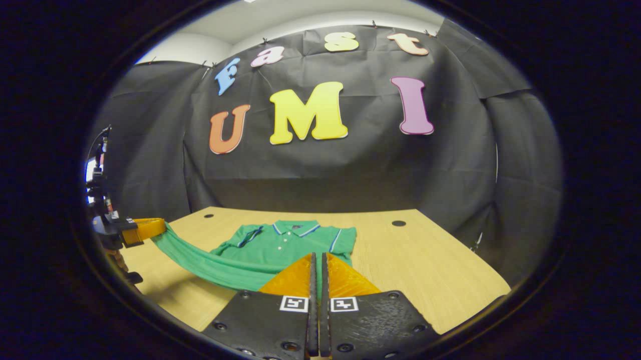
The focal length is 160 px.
<question>More than 25 cm between the camera and the spot at pixel (438, 111)? Yes or no?</question>
<answer>Yes.</answer>
<question>Is the spot at pixel (257, 234) nearer the camera than the spot at pixel (260, 105), or is it the reverse? Reply in plain English.</question>
<answer>The spot at pixel (257, 234) is nearer the lens.</answer>
<question>Verify: the spot at pixel (277, 258) has smaller depth from the camera than the spot at pixel (385, 82). Yes or no?</question>
<answer>Yes.</answer>
<question>What's the length of the vector from the spot at pixel (260, 105) to the spot at pixel (438, 111)? Answer in cm. Reply in plain English.</question>
<answer>Somewhere around 85.3 cm.</answer>
